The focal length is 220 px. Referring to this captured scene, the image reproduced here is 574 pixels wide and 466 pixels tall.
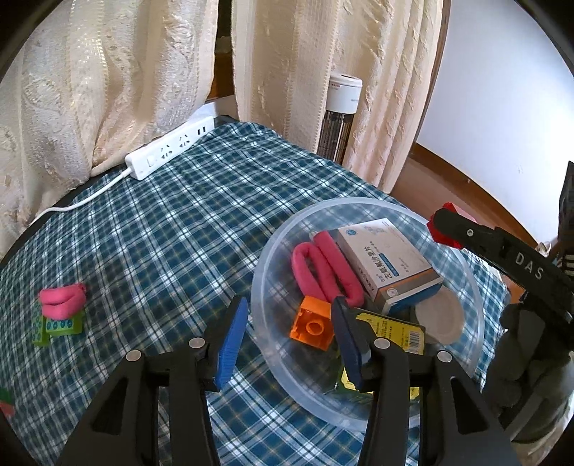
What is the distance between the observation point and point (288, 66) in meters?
0.362

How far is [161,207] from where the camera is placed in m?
0.251

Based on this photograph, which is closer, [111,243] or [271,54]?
[111,243]

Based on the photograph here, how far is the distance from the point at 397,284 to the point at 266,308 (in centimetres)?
10.4

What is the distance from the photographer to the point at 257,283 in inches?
6.41

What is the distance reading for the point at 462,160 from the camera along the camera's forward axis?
167.2 cm

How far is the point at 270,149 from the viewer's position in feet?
1.163

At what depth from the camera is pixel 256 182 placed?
11.47 inches

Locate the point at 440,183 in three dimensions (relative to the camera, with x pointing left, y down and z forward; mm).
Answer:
(-1524, -594, 1773)

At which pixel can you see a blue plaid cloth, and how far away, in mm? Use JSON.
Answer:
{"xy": [173, 251], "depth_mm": 211}

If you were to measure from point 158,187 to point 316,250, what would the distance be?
24.7 cm

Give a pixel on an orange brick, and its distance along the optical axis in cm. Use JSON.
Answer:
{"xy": [312, 328], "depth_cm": 15.5}

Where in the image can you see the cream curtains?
[107, 71]

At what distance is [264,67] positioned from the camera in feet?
1.256

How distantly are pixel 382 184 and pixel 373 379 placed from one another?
150.4cm

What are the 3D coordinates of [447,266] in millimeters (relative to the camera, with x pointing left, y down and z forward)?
(-193, 28, 216)

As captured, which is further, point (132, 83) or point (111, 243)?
point (132, 83)

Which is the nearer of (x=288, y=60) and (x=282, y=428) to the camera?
(x=282, y=428)

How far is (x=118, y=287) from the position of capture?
0.583 ft

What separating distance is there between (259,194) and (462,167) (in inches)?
99.18
